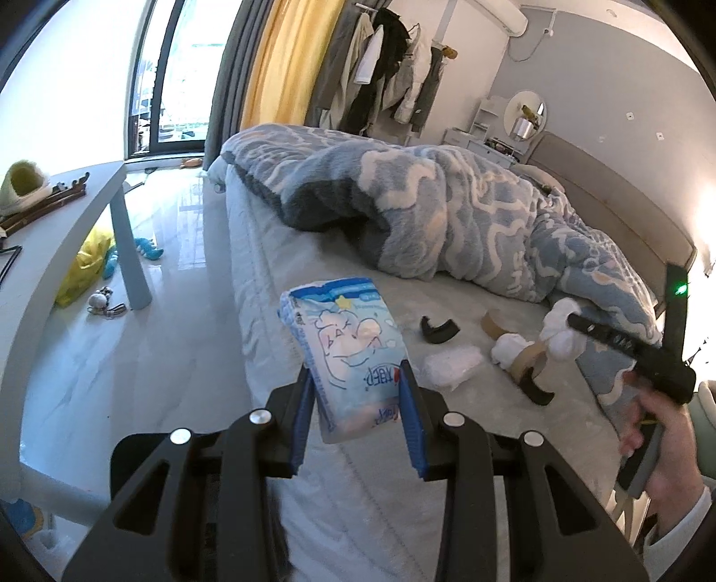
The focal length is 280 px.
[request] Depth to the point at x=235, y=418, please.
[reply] 56.3cm
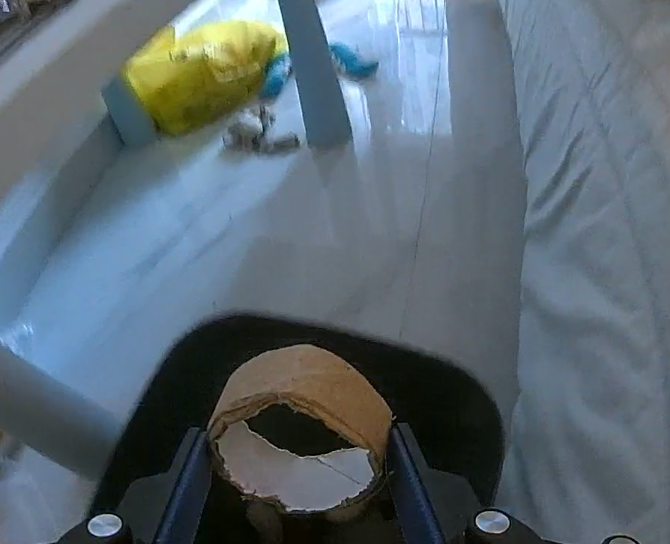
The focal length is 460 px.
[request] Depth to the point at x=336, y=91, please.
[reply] 78.2cm
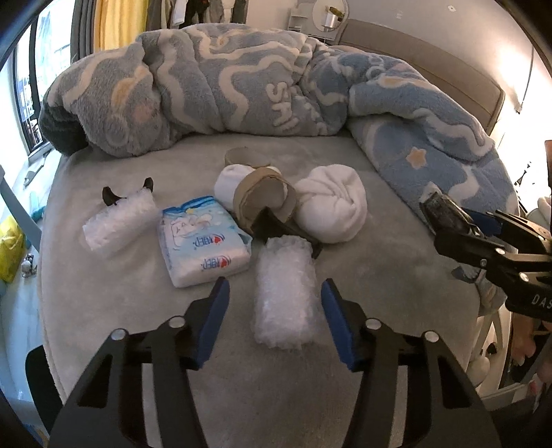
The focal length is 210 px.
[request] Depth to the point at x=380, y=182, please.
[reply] 26.6cm
